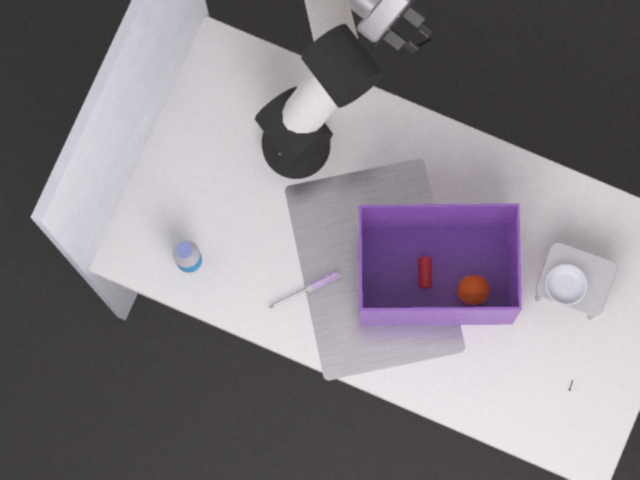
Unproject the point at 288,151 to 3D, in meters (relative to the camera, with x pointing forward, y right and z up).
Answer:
(3.875, -0.059, 0.167)

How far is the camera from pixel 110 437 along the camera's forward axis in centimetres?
469.4

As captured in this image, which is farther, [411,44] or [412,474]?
[412,474]

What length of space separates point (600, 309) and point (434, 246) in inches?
13.92

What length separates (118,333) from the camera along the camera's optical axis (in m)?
4.734

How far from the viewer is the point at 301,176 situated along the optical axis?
13.284 feet

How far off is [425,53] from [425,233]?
0.893m

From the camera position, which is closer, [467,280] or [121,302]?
[467,280]

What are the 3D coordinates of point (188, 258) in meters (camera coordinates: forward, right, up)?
(3.936, -0.252, -0.035)

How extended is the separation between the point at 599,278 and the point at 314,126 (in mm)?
623

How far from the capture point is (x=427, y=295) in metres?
4.028

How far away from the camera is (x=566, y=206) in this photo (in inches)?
159.72

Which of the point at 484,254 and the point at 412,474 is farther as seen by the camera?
the point at 412,474

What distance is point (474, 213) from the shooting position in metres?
3.908

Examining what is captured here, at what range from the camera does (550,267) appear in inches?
155.12

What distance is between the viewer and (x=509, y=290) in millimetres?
4026

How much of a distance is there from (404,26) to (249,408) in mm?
970
